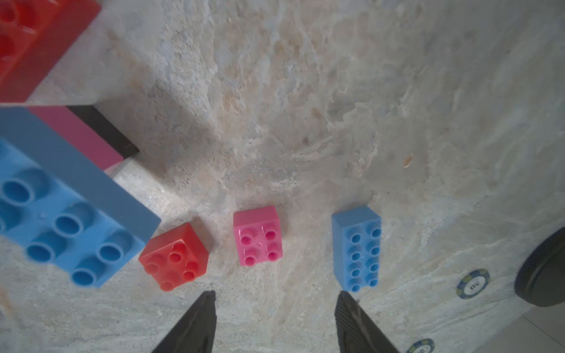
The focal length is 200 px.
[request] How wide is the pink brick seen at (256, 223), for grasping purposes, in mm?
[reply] roughly 31 millimetres
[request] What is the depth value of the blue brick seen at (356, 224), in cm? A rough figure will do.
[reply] roughly 15 centimetres
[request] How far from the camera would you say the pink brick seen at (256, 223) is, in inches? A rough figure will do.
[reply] roughly 5 inches
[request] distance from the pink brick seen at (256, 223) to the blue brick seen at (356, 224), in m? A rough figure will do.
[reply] roughly 0.08 metres
